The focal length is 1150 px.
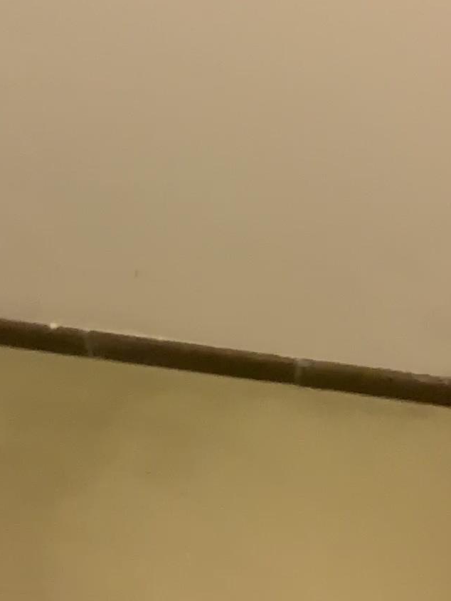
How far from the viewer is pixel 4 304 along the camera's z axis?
4.35 feet

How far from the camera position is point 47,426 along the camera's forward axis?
4.43 ft

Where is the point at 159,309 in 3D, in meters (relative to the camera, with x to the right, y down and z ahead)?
(-0.07, 0.01, 1.28)

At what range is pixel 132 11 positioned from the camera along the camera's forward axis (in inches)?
34.7

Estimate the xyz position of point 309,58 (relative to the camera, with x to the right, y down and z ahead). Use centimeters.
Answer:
(7, -19, 90)

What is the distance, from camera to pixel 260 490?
51.4 inches

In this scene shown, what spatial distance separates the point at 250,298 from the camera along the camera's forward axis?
123 cm

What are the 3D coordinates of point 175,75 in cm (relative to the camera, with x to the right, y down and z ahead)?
(-4, -19, 94)

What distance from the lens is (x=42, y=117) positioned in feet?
3.33

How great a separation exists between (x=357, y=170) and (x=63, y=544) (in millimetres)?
553

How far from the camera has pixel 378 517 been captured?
4.21 feet

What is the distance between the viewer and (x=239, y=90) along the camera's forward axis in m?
0.95

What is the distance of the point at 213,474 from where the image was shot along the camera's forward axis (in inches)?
51.9
